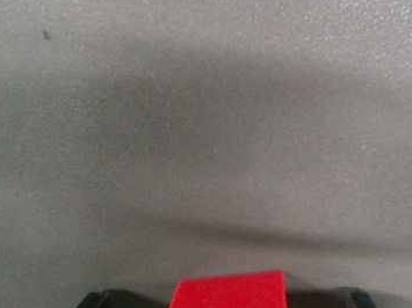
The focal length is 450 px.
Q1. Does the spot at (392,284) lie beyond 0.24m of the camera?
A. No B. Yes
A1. A. No

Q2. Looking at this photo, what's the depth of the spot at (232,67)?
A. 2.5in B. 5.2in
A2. B. 5.2in

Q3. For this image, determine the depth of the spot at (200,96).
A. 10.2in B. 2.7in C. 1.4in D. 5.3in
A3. D. 5.3in

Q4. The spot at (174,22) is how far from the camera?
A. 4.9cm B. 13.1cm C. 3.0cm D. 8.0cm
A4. B. 13.1cm

